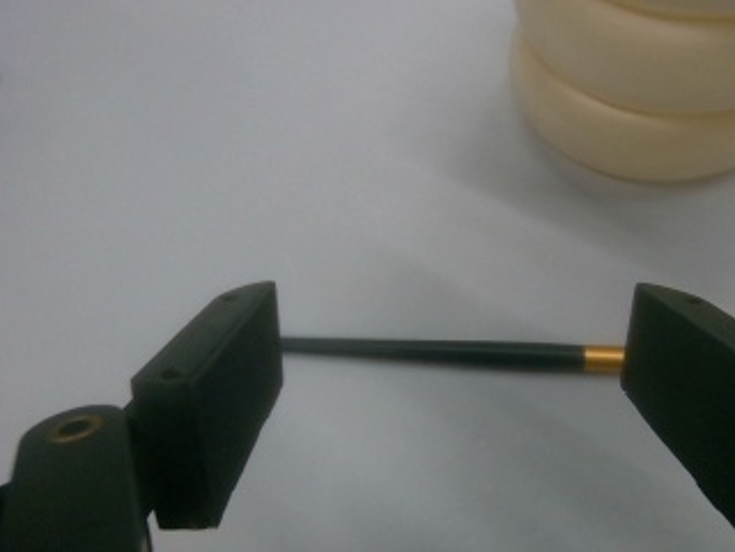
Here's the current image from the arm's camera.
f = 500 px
1. Is pixel (182, 244) less than 0.1 m from the camera?
1) No
2) Yes
1
2. What's the depth to the gold ferrule located at (605, 359)?
1) 0.896 m
2) 0.149 m
3) 0.271 m
4) 0.492 m
2
3. Who's farther from the camera here, pixel (122, 399) or pixel (531, 350)?
1) pixel (122, 399)
2) pixel (531, 350)
1
4. closest to cam between pixel (382, 389) and pixel (67, 502)?
1) pixel (382, 389)
2) pixel (67, 502)
2
5. Which is farther out, pixel (648, 187) or pixel (637, 355)?
1) pixel (637, 355)
2) pixel (648, 187)
2
6. Please compute the straight-line distance between pixel (122, 399) and the gold ferrule located at (605, 359).
1) 0.078 m
2) 0.162 m
2
